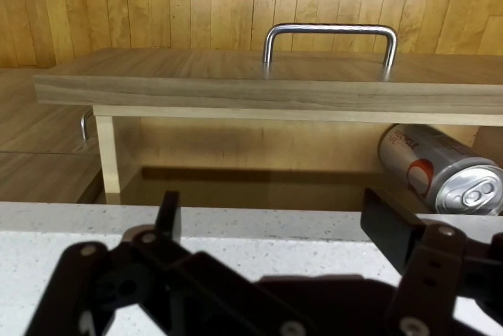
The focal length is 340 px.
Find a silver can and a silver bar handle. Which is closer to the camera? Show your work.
Silver can: pixel (454, 178), depth ≈ 26.4 cm
Silver bar handle: pixel (315, 28), depth ≈ 29.6 cm
Comparison: 26.4 < 29.6
Closer: silver can
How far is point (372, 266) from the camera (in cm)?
22.4
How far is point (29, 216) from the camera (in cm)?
23.8
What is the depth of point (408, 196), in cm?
32.7
